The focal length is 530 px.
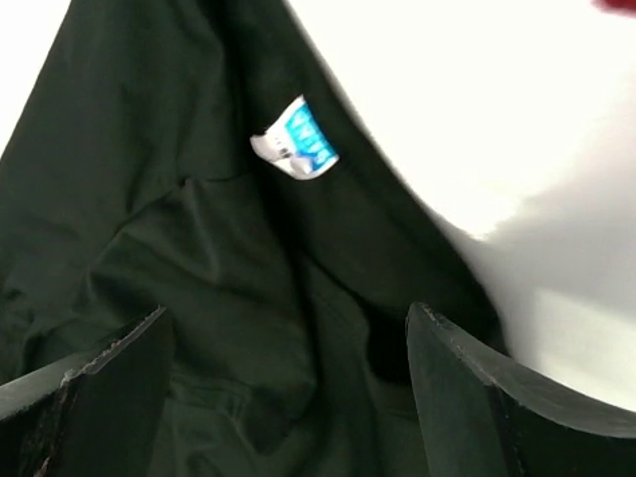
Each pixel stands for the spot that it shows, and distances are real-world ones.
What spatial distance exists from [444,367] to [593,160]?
67 millimetres

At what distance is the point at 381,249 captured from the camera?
0.183 m

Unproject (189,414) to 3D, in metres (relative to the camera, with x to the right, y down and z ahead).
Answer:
(-0.070, 0.097, 0.288)

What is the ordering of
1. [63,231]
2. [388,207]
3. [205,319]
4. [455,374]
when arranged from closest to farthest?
[455,374]
[388,207]
[205,319]
[63,231]

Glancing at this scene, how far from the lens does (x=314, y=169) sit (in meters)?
0.183

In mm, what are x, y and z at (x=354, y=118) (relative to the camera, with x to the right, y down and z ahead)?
(12, -38, 170)

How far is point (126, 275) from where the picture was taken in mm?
265

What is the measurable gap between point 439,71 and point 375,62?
0.068ft

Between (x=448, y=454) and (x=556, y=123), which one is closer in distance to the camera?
(x=448, y=454)

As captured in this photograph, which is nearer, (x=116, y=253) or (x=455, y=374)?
(x=455, y=374)

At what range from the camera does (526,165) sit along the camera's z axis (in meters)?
0.144

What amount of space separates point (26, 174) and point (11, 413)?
27.6 centimetres

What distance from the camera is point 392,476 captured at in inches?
8.14

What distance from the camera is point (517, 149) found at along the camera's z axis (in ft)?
0.471

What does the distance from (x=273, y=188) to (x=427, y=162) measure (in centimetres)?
6.2

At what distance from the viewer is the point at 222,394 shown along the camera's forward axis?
0.852 feet

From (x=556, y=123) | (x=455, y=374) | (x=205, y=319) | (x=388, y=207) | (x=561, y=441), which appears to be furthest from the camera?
(x=205, y=319)

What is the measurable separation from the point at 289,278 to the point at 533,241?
91mm

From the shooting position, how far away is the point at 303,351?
0.217 metres

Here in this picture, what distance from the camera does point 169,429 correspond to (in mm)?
312

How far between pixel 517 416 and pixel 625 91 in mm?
88

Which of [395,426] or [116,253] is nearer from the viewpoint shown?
[395,426]

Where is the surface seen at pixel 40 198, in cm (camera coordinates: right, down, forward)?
(-16.4, -2.3, 30.9)
